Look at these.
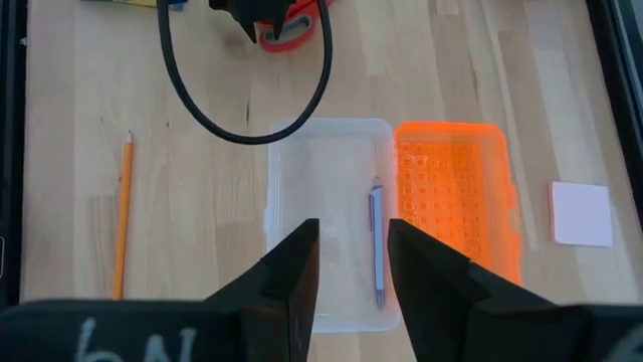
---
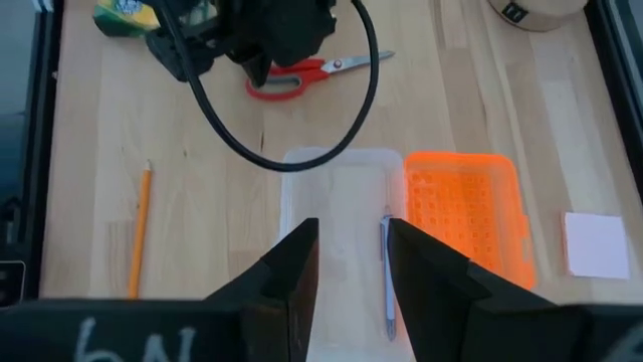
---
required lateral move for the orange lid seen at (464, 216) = right
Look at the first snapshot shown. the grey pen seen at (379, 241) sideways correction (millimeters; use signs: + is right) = 54
